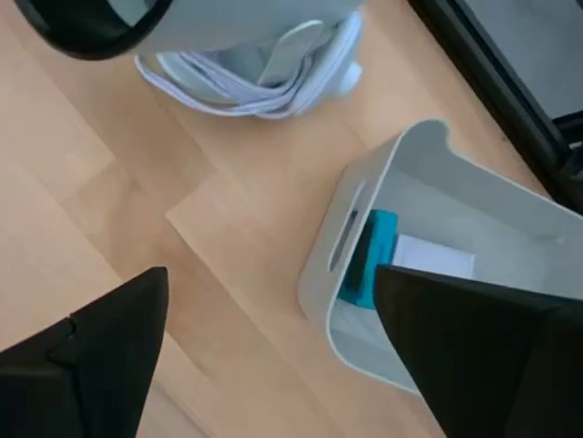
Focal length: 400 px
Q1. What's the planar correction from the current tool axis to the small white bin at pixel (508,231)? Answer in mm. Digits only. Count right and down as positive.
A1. (196, 60)

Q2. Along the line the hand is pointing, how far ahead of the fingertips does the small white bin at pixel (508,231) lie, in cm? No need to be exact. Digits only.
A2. 18

